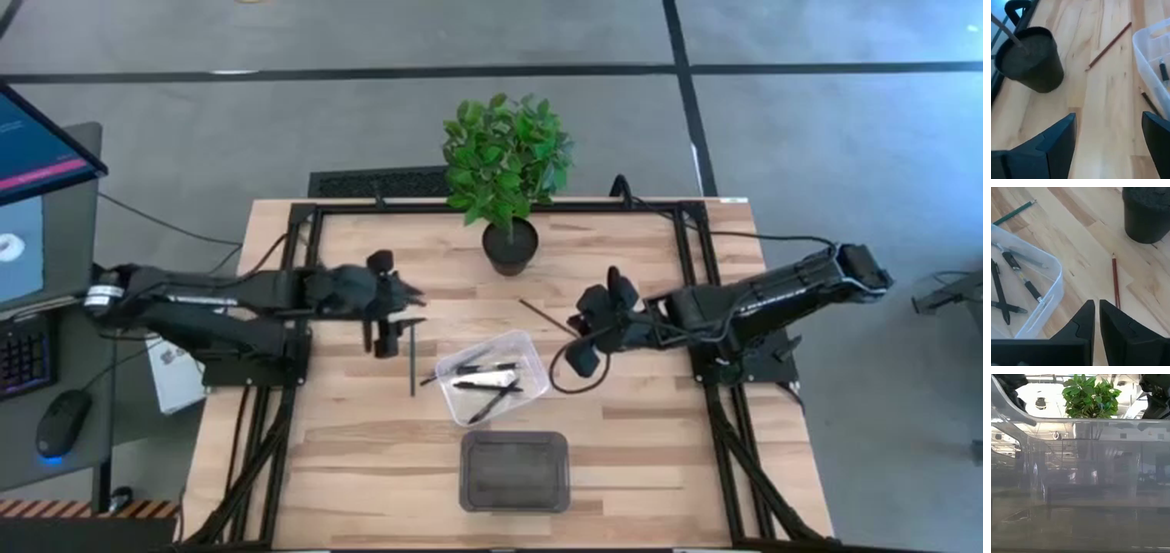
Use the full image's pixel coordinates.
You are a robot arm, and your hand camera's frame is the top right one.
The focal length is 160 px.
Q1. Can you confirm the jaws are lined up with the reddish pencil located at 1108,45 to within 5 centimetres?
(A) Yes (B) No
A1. (A) Yes

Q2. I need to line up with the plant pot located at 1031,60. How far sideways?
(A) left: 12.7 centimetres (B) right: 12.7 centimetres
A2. (A) left: 12.7 centimetres

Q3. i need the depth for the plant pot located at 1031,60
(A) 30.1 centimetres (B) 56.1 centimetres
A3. (A) 30.1 centimetres

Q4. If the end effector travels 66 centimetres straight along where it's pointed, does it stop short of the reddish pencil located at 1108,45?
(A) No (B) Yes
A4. (A) No

